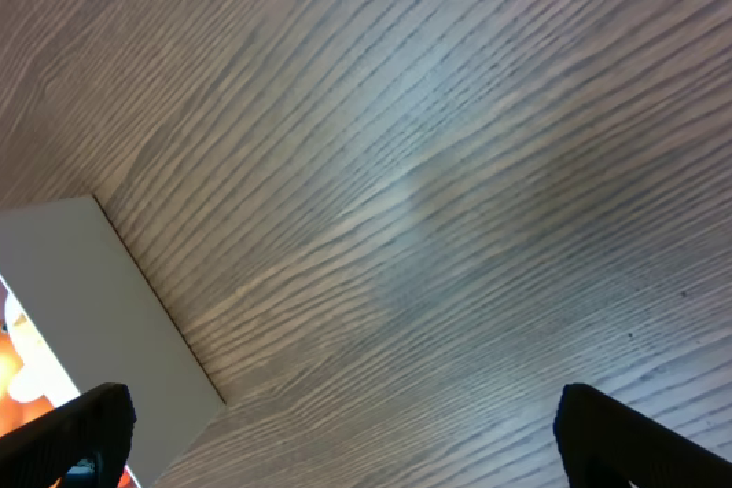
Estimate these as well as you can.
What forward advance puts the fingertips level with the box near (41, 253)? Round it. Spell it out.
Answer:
seventeen centimetres
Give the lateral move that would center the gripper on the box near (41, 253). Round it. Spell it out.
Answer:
left: eighteen centimetres
